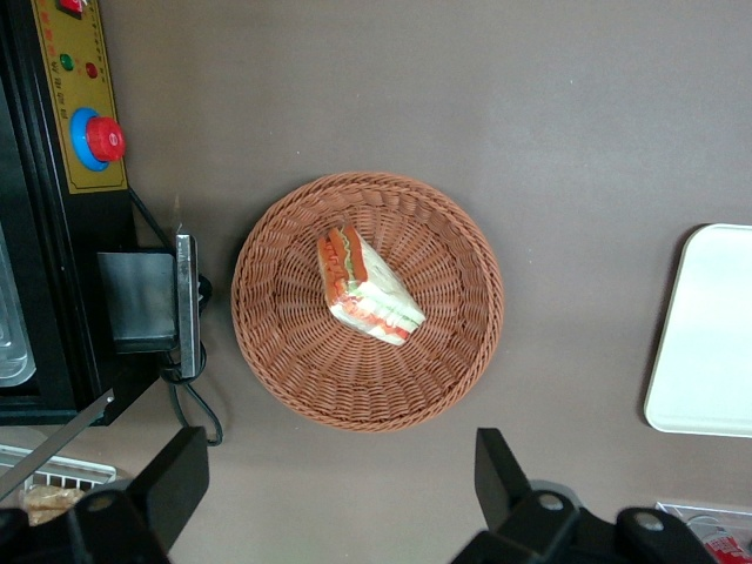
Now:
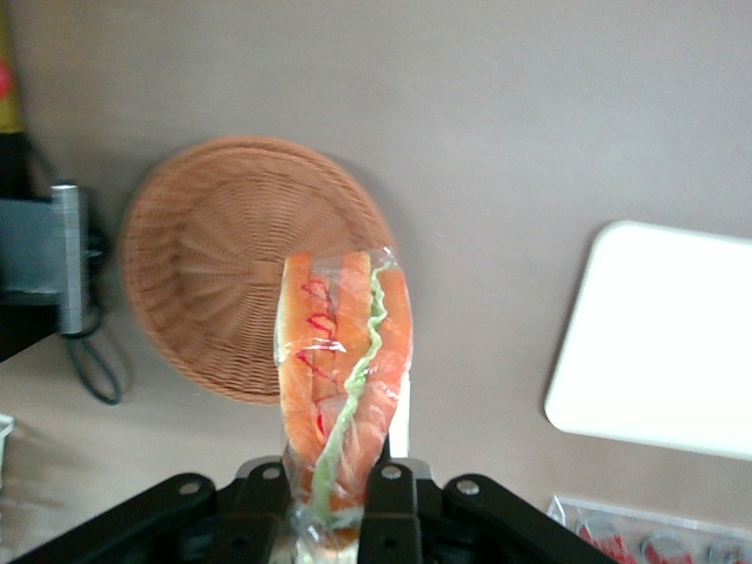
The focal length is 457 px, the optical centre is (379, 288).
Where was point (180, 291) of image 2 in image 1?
[281, 327]
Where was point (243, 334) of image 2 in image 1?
[343, 363]
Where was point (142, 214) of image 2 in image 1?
[250, 254]
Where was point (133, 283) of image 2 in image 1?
[241, 323]
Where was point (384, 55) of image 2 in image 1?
[470, 85]
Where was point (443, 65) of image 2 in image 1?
[527, 89]
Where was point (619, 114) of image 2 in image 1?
[699, 119]
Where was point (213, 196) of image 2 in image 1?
[311, 232]
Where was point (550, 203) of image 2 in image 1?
[636, 210]
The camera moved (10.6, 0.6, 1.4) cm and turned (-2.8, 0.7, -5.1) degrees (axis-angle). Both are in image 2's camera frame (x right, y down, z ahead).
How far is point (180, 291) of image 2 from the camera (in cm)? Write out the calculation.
Same point in image 1: (281, 327)
Lens distortion: small
Corrected for the turn = (281, 327) rotated by (2.8, -0.7, 5.1) degrees = (273, 296)
Shift in x = 273 − 180 = 93 px
Pixels from centre = 273 − 379 = -106 px
Depth = (focal length × move right − pixels from centre × move ahead) / shift = (457 × 10.6 − (-106) × 1.4) / 93 = (4844.2 − (-148.4)) / 93 = 4992.6 / 93 = 53.7 cm
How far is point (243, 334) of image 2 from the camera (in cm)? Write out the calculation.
Same point in image 1: (343, 363)
Lens distortion: small
Corrected for the turn = (343, 363) rotated by (2.8, -0.7, 5.1) degrees = (332, 337)
Shift in x = 332 − 243 = 89 px
Pixels from centre = 332 − 379 = -47 px
Depth = (focal length × move right − pixels from centre × move ahead) / shift = (457 × 10.6 − (-47) × 1.4) / 89 = (4844.2 − (-65.8)) / 89 = 4910 / 89 = 55.2 cm
